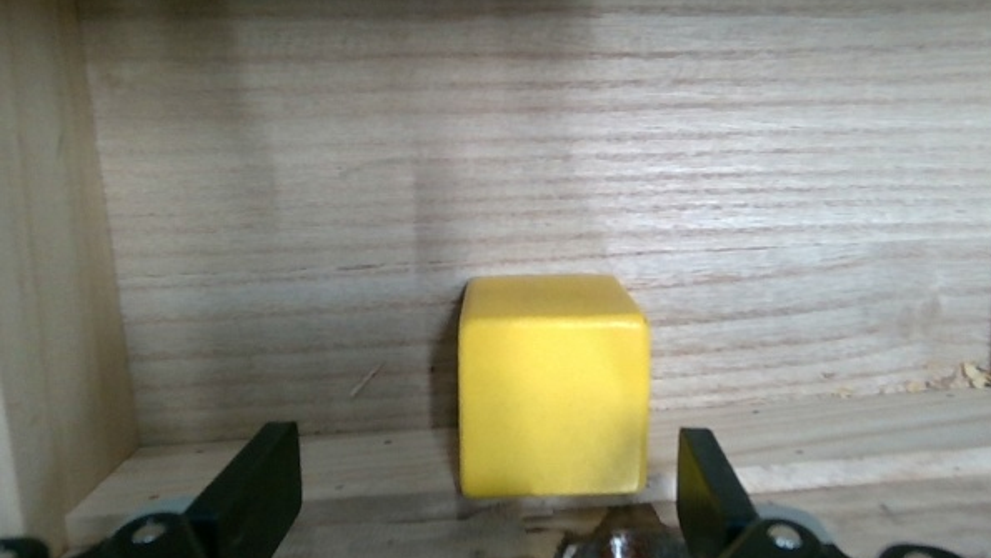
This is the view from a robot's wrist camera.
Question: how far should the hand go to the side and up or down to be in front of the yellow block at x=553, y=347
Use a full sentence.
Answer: In the wrist camera view, aligning the jaws with the yellow block at x=553, y=347 takes a move of 1.5 cm right and 2.2 cm up.

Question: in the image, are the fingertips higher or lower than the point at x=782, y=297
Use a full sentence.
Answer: In the image, the fingertips appear lower than the point at x=782, y=297.

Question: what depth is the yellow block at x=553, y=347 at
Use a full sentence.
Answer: From the viewpoint of this photo, the yellow block at x=553, y=347 is 17.0 cm away.

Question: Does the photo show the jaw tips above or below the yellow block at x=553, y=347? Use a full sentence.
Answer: The jaw tips appear below the yellow block at x=553, y=347 in the photo.

